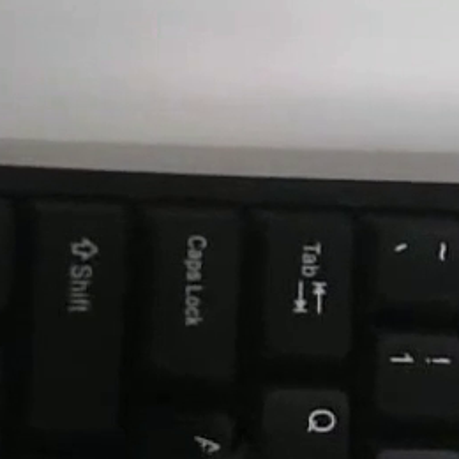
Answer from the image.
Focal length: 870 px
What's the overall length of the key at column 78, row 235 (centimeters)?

3.8 cm

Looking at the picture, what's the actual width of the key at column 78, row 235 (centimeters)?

1.4 cm

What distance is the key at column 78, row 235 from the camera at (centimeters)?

14.5 cm

